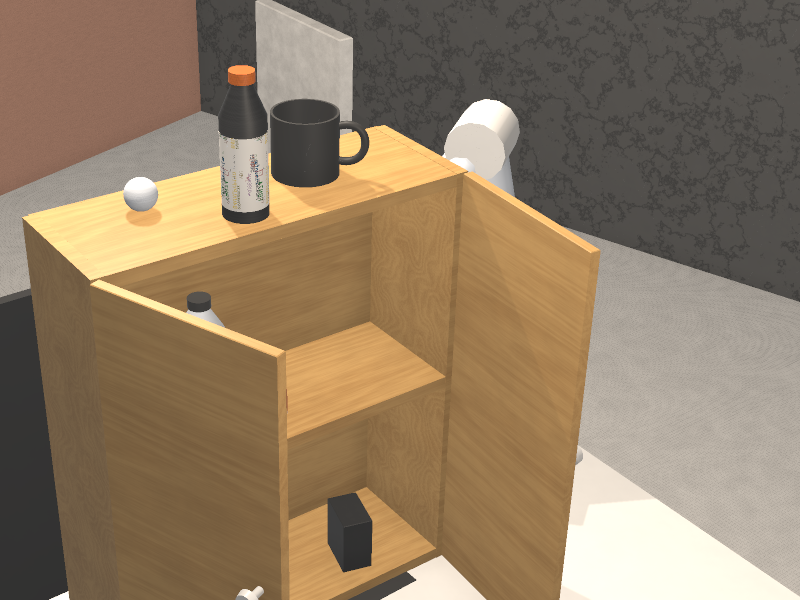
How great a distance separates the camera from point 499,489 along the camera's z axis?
1.784m

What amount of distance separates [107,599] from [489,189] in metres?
0.699

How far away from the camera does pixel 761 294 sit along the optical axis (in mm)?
4427

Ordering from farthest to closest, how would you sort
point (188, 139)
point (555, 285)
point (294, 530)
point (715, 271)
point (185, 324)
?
point (188, 139)
point (715, 271)
point (294, 530)
point (555, 285)
point (185, 324)

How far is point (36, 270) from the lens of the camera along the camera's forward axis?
5.026ft

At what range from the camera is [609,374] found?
3971mm

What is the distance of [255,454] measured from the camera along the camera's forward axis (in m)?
1.357

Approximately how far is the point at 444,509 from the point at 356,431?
0.189 m

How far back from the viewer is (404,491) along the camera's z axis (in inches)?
78.33

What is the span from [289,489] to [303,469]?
3.6 centimetres

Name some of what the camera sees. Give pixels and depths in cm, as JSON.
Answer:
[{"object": "box", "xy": [349, 532], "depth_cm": 187.5}, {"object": "bottle", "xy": [243, 150], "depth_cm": 147.8}]

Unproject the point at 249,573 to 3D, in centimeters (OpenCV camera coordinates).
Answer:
(-16.4, 29.7, 144.5)

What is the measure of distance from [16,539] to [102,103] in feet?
10.523

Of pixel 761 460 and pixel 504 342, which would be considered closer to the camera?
pixel 504 342

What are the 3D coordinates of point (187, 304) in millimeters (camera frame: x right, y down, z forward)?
(-265, 6, 1659)

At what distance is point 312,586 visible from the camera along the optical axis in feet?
6.173

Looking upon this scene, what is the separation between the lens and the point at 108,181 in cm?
504.3

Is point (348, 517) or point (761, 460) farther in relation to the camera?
point (761, 460)
